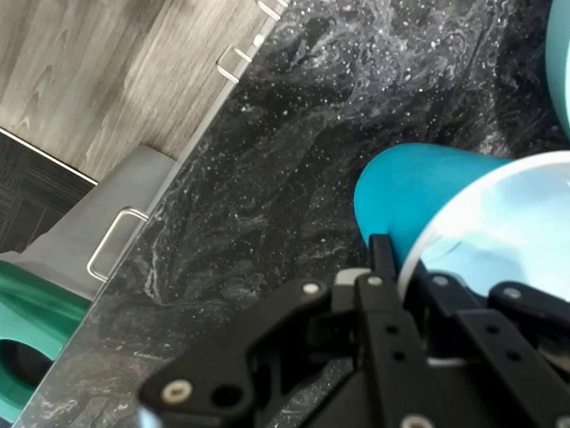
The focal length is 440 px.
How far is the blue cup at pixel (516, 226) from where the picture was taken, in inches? 7.5 in
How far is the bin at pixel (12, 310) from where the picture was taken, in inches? 24.7 in
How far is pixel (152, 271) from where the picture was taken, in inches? 12.3 in
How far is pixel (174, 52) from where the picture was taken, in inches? 42.6 in
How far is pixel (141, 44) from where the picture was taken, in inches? 42.3 in
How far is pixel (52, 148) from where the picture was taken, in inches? 48.8 in
